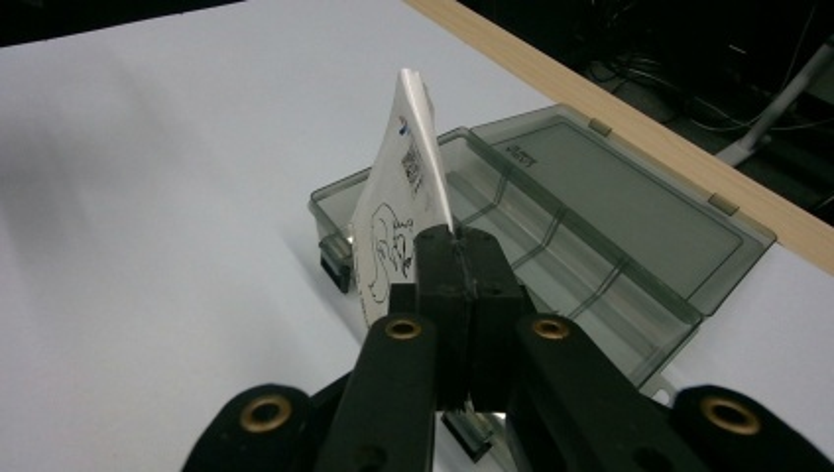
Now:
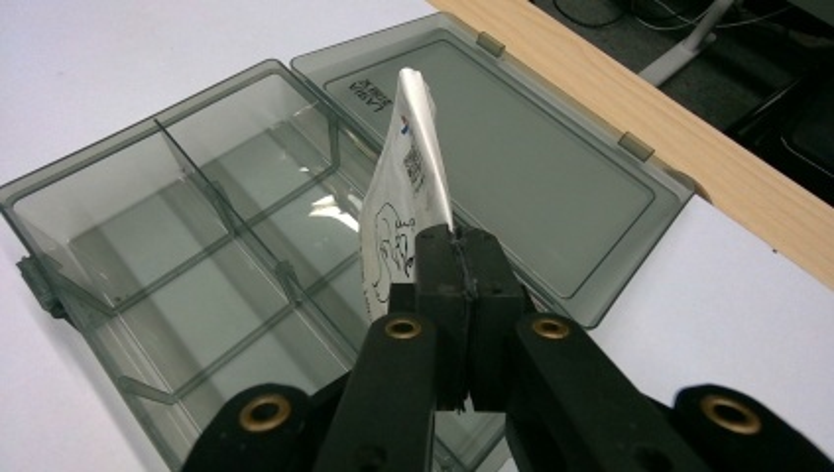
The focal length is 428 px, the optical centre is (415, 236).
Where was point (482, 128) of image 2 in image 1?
[600, 185]
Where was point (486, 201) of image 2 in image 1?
[609, 234]
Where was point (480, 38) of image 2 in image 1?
[592, 122]
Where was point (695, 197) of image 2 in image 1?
[775, 244]
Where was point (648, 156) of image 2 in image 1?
[733, 211]
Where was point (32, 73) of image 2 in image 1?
[285, 131]
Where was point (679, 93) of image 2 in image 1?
hidden
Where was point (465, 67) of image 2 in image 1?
[582, 142]
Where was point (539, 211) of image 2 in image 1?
[651, 244]
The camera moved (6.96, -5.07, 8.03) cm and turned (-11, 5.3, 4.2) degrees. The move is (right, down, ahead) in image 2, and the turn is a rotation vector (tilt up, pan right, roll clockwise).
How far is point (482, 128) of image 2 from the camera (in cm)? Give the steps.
In image 1: (600, 185)
Lens distortion: small
With the camera's turn undone = (600, 185) rotated by (11, -5.3, -4.2) degrees = (554, 90)
Shift in x = 554 - 482 = 72 px
Pixels from centre = 554 - 415 = 139 px
Depth = (focal length * move right - pixels from centre * move ahead) / shift = (428 * 6.96 - 139 * 8.03) / 72 = (2978.88 - 1116.17) / 72 = 1862.71 / 72 = 25.9 cm
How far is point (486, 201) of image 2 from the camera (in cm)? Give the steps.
In image 1: (609, 234)
Lens distortion: small
With the camera's turn undone = (609, 234) rotated by (11, -5.3, -4.2) degrees = (563, 140)
Shift in x = 563 - 486 = 77 px
Pixels from centre = 563 - 415 = 148 px
Depth = (focal length * move right - pixels from centre * move ahead) / shift = (428 * 6.96 - 148 * 8.03) / 77 = (2978.88 - 1188.44) / 77 = 1790.44 / 77 = 23.3 cm
